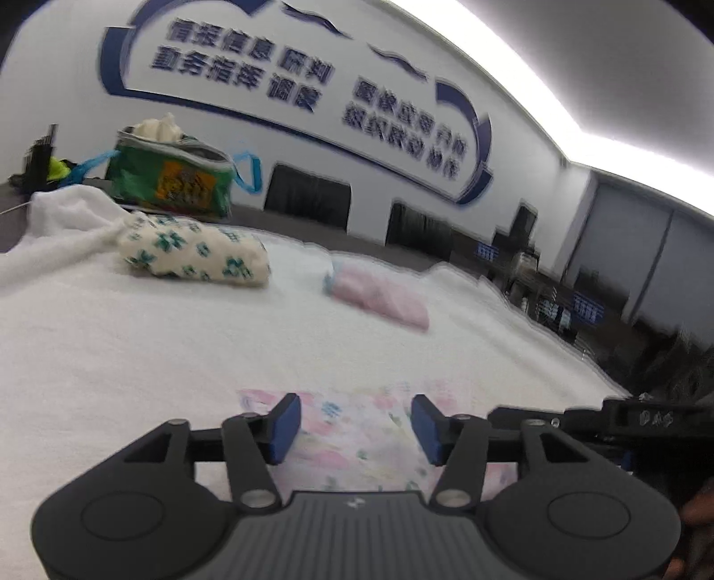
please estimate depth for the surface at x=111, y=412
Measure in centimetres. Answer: 15.2
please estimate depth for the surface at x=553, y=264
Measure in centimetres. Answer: 387.4
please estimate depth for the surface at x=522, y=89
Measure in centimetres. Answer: 261.0
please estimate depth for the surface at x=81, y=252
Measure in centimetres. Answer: 27.3
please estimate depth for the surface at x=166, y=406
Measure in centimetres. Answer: 17.8
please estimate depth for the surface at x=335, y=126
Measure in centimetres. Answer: 241.1
